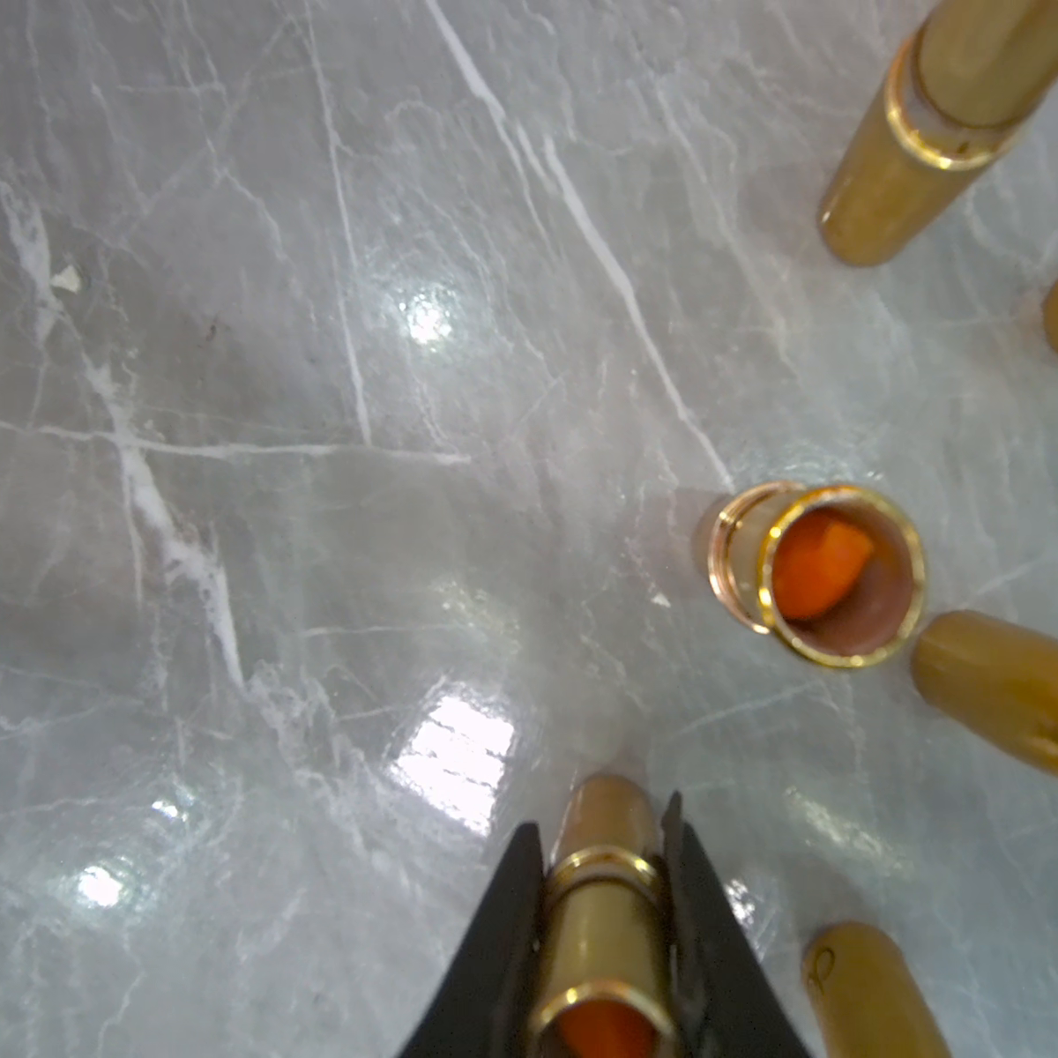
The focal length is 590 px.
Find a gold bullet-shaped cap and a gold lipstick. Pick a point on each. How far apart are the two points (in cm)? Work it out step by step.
Gold bullet-shaped cap: pixel (1031, 692), depth ≈ 8.4 cm
Gold lipstick: pixel (985, 56), depth ≈ 6.6 cm
Difference across the image ≈ 7.3 cm
Depth difference = 8.4 - 6.6 = 1.8 cm
Distance = sqrt(difference across the image^2 + depth difference^2) = sqrt(7.3^2 + 1.8^2) = 7.5 cm
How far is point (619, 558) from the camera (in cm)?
11.6
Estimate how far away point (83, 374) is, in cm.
12.3
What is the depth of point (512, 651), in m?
0.117
